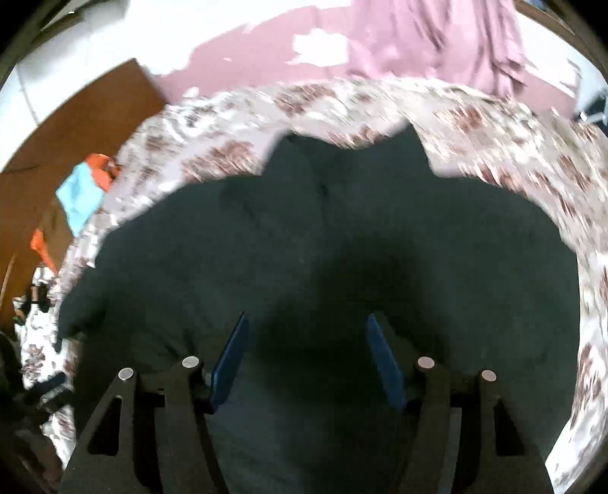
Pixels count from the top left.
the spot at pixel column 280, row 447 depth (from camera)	143 mm.
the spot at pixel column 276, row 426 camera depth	155 mm.
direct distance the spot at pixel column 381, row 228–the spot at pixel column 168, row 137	971 mm.
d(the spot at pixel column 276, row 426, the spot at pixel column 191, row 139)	858 mm.
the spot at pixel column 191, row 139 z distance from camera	683 mm.
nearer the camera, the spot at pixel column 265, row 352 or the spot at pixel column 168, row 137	The spot at pixel column 265, row 352.
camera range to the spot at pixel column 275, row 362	191 mm.
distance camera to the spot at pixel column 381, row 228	224 mm.
